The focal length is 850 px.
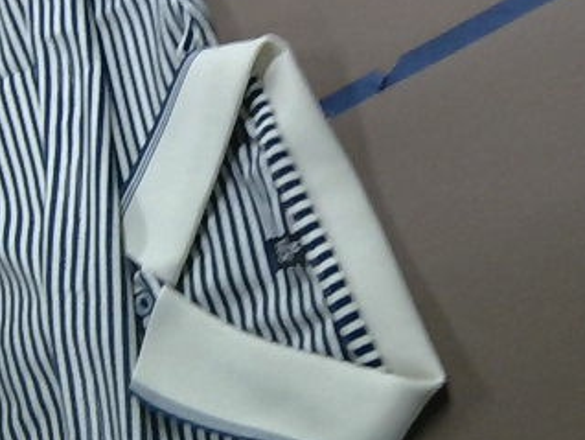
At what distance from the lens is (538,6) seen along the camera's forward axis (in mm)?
327

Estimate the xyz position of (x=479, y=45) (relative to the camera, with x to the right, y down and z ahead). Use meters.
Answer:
(0.074, -0.069, 0.334)

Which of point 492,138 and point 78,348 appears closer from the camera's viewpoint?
point 492,138

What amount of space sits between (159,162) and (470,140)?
0.142 metres

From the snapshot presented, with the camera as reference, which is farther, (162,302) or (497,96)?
(162,302)

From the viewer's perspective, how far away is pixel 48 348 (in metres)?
0.391

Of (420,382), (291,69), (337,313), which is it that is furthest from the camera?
(291,69)

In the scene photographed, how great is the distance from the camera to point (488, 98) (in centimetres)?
32.9

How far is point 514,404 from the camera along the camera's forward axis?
0.309 meters

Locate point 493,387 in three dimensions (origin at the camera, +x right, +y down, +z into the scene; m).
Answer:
(0.074, 0.062, 0.312)

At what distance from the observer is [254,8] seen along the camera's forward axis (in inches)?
14.93

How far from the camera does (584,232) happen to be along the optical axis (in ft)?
1.006

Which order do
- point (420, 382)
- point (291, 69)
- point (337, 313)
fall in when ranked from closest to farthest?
point (420, 382) < point (337, 313) < point (291, 69)

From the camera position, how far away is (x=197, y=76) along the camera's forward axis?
1.232 feet

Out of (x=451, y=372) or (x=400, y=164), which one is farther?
(x=400, y=164)

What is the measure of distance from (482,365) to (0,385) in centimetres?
22.4

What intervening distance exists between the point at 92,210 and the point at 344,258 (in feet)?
0.411

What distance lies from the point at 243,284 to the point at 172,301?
32mm

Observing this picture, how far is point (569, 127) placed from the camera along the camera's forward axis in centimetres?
31.5

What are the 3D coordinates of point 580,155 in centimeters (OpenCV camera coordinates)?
(10.6, -2.4, 31.2)

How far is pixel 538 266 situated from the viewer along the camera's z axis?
12.29 inches

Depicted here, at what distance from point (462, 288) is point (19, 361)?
0.208m

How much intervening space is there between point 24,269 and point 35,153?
0.057 meters
